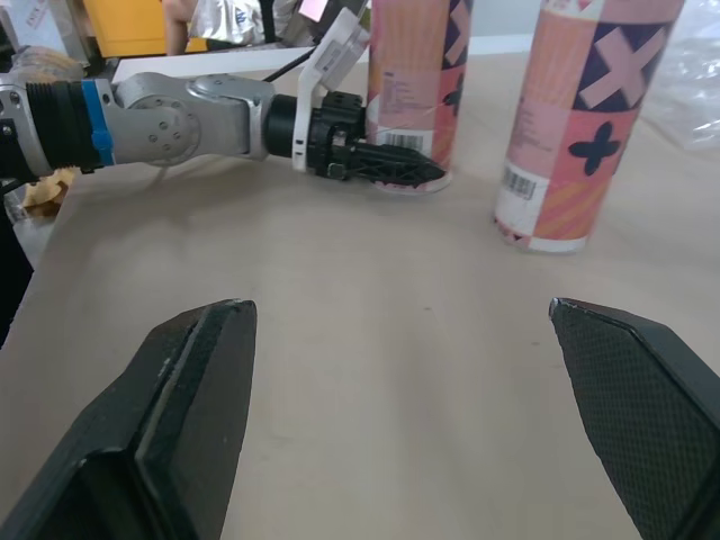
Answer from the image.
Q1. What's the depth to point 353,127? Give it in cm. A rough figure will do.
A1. approximately 33 cm

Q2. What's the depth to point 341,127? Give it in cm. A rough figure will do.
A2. approximately 33 cm

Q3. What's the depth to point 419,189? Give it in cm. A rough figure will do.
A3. approximately 35 cm

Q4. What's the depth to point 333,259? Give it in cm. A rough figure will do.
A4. approximately 29 cm

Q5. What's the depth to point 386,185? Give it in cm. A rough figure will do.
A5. approximately 35 cm

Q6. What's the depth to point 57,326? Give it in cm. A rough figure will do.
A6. approximately 24 cm

